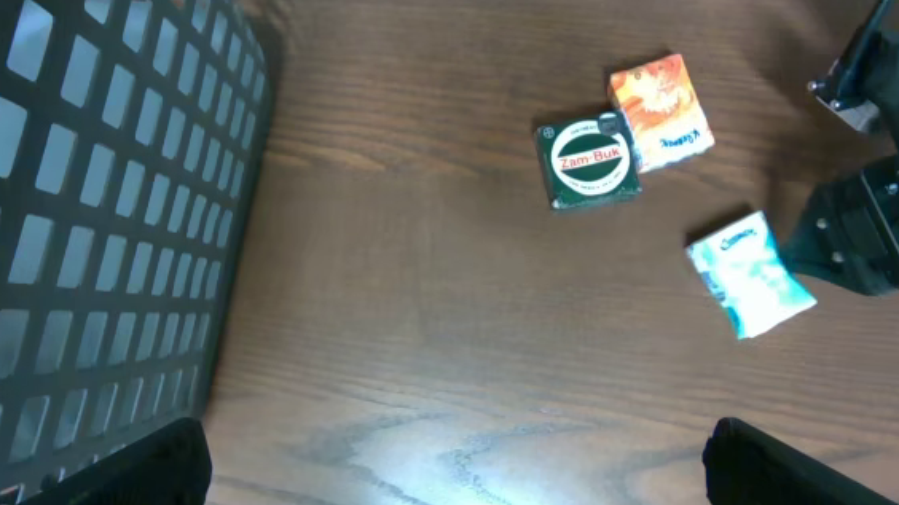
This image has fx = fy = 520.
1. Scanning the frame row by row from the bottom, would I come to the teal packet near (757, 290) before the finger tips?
No.
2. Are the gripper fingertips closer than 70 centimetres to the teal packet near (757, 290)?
Yes.
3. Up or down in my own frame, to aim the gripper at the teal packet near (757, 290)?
Down.
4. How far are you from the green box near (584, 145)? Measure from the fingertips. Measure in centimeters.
31.7 centimetres.
